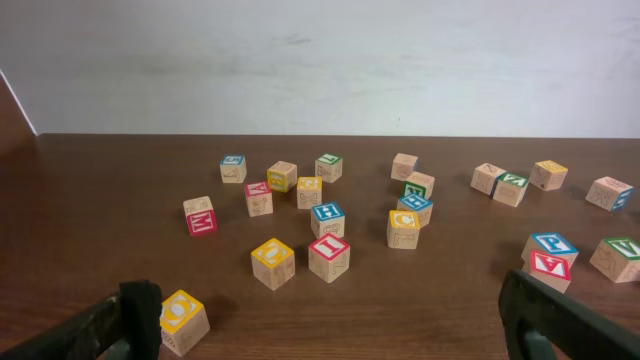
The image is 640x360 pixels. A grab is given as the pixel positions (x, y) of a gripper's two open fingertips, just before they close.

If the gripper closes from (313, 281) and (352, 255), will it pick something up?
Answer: Yes

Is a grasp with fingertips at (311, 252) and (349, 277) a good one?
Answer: Yes

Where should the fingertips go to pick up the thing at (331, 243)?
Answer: [[295, 257], [365, 267]]

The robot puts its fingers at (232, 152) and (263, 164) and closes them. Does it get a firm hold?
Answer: No

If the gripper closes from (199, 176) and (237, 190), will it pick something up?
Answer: No

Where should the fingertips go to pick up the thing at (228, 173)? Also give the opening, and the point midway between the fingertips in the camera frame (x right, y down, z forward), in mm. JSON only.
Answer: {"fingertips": [[232, 185], [250, 164]], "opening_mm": 68, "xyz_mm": [-118, -10, 492]}

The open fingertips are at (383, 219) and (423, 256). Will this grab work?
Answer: Yes

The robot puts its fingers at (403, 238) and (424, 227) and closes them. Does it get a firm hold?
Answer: No

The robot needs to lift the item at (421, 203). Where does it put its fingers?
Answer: [[384, 219], [426, 233]]

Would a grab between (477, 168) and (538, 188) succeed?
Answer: No

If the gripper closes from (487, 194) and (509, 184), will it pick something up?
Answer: Yes

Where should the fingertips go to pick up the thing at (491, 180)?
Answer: [[466, 178], [529, 200]]

